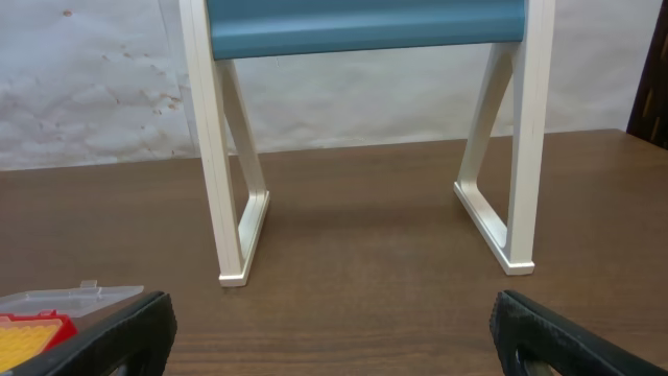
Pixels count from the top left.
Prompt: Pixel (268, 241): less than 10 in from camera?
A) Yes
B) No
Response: B

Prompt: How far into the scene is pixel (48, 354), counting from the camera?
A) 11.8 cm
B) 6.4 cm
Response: B

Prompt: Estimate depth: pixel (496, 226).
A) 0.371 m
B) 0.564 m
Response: A

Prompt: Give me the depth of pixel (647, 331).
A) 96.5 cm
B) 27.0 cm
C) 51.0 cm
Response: B

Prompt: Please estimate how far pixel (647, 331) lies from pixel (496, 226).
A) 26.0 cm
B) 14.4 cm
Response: B

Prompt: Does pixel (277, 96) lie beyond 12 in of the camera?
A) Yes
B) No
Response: A

